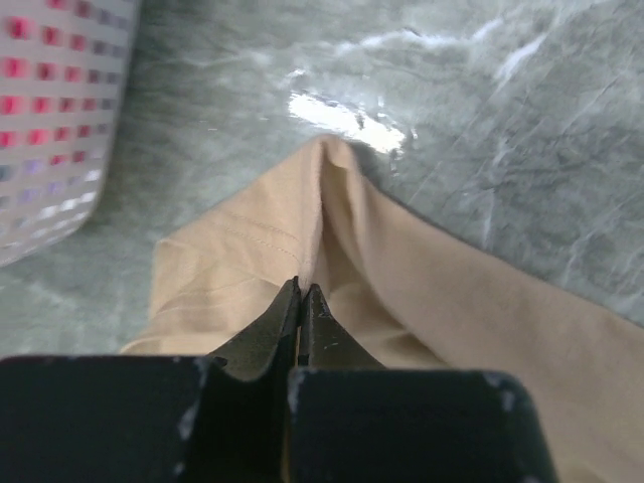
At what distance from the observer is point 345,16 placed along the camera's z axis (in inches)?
6.15

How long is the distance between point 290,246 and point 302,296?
5.5 cm

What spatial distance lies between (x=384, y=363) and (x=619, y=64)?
146 millimetres

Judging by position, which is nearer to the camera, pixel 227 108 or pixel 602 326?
pixel 602 326

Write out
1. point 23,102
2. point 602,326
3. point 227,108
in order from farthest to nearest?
point 227,108 → point 602,326 → point 23,102

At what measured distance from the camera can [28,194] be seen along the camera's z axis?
0.484ft

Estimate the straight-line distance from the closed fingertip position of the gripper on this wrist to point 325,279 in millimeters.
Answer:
24

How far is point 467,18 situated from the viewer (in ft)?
0.477

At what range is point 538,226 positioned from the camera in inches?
6.05

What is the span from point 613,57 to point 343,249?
12.0 cm

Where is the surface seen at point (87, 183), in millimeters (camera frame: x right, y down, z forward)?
(-107, -28, 180)

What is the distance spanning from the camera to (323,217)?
0.560 ft

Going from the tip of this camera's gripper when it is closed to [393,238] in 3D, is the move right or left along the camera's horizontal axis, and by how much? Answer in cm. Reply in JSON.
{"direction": "right", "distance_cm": 3.7}

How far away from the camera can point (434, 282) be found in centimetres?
16.7

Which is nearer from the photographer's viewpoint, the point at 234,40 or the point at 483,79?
the point at 483,79

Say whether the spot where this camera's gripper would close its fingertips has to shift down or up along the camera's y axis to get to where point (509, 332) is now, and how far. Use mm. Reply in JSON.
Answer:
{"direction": "down", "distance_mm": 19}

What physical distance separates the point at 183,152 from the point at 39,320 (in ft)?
0.479

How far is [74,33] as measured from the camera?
140 mm

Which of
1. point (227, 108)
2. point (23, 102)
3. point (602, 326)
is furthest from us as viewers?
point (227, 108)

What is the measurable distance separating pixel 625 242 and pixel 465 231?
0.058 m

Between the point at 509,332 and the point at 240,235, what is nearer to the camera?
the point at 509,332

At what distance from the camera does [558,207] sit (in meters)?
0.150

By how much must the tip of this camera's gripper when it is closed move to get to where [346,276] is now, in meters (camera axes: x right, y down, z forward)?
(0.018, -0.003, 0.027)

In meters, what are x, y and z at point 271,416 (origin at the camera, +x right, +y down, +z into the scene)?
(-0.007, 0.024, 0.055)

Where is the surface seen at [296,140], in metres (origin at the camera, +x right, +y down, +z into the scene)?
(-0.011, -0.045, 0.172)

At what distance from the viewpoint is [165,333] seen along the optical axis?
20.9 centimetres

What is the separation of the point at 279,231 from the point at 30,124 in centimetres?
10.0
